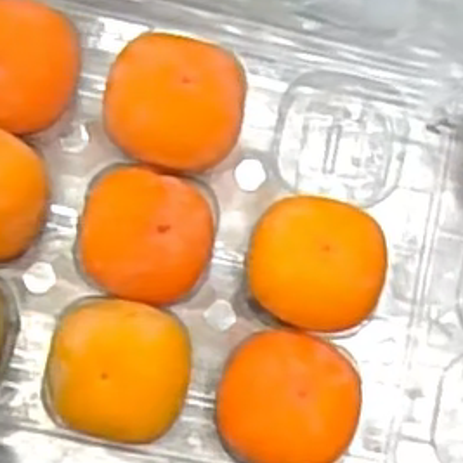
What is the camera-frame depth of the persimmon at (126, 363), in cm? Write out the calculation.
Edge pixels: (44, 372), (191, 371)
True span across the line of sight: about 5.7 cm
Span in the image = sqrt((191 - 44)^2 + (372 - 371)^2) = 147 px
Focal length: about 1060 px
Distance = focal length * true span / span in the image = 1060 * 5.7 / 147 = 41.1 cm
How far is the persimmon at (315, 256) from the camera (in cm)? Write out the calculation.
Edge pixels: (245, 264), (387, 264)
True span across the line of sight: about 5.7 cm
Span in the image = 387 - 245 = 142 px
Distance = focal length * true span / span in the image = 1060 * 5.7 / 142 = 42.5 cm
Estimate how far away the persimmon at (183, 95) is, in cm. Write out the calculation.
Edge pixels: (103, 101), (245, 101)
True span across the line of sight: about 5.8 cm
Span in the image = 245 - 103 = 142 px
Distance = focal length * true span / span in the image = 1060 * 5.8 / 142 = 43.3 cm
